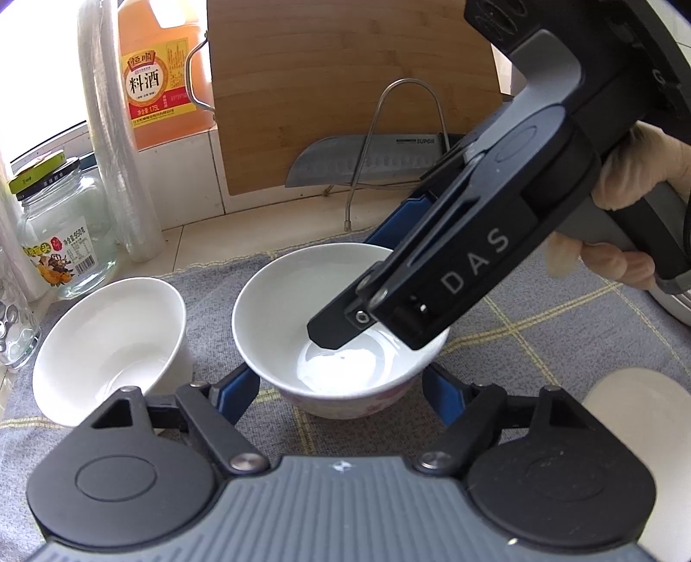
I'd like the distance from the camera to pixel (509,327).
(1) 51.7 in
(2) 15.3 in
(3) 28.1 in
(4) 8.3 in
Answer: 4
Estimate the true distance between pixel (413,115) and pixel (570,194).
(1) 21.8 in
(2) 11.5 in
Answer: 2
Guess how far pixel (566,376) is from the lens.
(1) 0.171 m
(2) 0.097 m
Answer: 1
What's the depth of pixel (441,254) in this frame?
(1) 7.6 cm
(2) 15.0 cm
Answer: 1
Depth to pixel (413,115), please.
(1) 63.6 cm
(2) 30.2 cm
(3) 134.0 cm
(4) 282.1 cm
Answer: 2
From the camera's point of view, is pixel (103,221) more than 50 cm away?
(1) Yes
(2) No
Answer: 2
